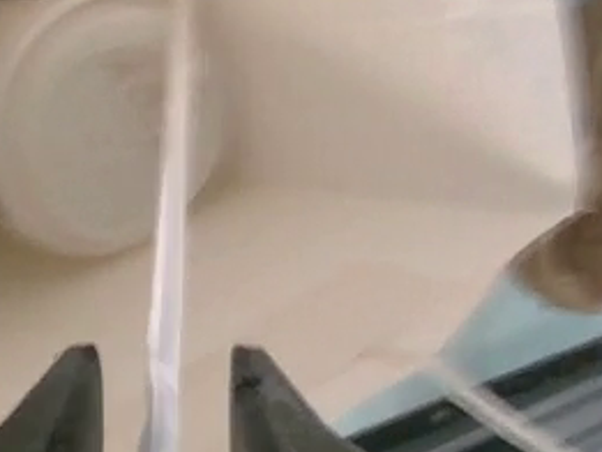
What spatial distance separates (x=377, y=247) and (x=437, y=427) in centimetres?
42.9

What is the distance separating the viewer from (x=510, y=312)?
74.5cm

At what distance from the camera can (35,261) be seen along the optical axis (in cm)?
33.8

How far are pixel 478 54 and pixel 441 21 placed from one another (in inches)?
0.52

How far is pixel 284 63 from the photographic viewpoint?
12.58 inches

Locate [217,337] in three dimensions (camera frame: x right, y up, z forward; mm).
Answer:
(-22, -29, 259)

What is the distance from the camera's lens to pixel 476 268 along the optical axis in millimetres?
258

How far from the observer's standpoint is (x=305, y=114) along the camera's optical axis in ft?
1.055

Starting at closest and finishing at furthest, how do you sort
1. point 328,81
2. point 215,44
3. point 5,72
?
point 5,72 → point 328,81 → point 215,44

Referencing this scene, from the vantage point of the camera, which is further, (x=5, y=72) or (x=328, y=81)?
(x=328, y=81)

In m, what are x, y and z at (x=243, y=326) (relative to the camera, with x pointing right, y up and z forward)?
(-0.016, -0.027, 0.262)

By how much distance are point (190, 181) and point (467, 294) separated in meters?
0.122

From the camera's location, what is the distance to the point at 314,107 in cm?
31.7

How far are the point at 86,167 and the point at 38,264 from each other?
1.91 inches

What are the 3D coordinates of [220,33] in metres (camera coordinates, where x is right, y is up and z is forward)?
(-0.028, 0.064, 0.333)

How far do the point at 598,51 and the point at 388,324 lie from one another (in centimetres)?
48.0

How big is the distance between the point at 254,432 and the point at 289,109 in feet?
0.711

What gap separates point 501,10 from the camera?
26.1cm

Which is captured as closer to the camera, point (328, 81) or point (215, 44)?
point (328, 81)

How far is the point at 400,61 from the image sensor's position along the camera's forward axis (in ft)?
0.940

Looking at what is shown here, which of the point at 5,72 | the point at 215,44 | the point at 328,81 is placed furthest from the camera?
the point at 215,44

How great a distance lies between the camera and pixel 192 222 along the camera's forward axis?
1.097 ft
